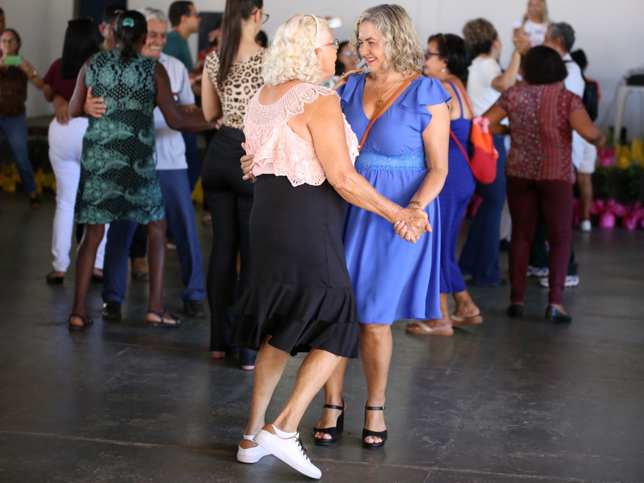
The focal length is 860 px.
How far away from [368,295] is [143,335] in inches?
74.9

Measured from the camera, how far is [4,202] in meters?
8.90

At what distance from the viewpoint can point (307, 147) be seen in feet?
8.99

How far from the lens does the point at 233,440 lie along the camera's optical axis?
3173mm

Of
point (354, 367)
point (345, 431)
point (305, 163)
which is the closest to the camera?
point (305, 163)

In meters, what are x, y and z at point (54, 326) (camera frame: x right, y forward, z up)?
(-1.45, 4.66, -0.46)

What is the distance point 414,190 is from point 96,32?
296 centimetres

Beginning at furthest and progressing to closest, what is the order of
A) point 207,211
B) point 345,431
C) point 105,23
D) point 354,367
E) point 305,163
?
point 207,211, point 105,23, point 354,367, point 345,431, point 305,163

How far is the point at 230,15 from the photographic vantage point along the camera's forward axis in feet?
12.8

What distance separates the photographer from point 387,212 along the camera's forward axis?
9.24ft

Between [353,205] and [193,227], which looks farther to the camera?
[193,227]

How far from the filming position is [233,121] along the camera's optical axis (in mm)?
3904

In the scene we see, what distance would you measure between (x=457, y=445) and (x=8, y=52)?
6571mm

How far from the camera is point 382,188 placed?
3.12 meters

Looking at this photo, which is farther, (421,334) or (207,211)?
(207,211)

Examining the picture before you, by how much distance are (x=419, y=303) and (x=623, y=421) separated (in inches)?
42.3

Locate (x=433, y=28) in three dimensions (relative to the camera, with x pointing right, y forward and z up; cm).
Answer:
(159, 1214, 302)

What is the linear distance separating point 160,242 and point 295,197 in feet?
7.01

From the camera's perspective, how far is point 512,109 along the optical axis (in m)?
5.10

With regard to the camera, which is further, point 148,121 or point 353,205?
point 148,121

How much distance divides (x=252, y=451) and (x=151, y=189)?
2.07 m

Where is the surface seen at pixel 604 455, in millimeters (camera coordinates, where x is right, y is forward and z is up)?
(1028, 3107, -780)

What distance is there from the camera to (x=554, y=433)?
131 inches
